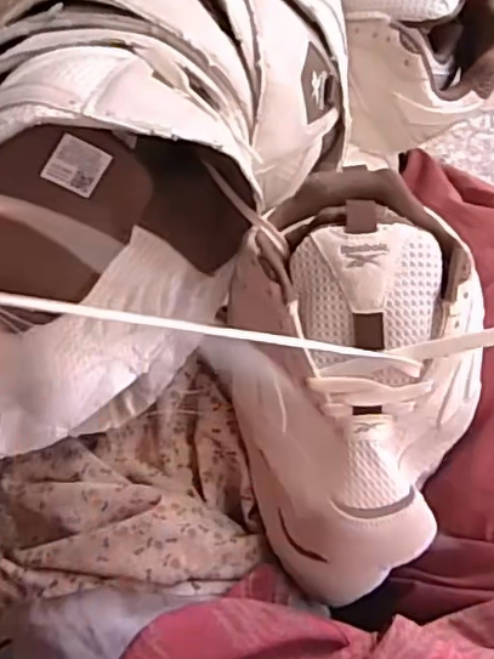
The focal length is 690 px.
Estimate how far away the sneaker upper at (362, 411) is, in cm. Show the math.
Edges: (384, 169), (313, 601)
True size ~ 24.2 cm
Size in the image = sqrt((384 - 313)**2 + (601 - 169)**2) = 438 px
Depth = focal length * true size / size in the image = 690 * 24.2 / 438 = 38.1 cm
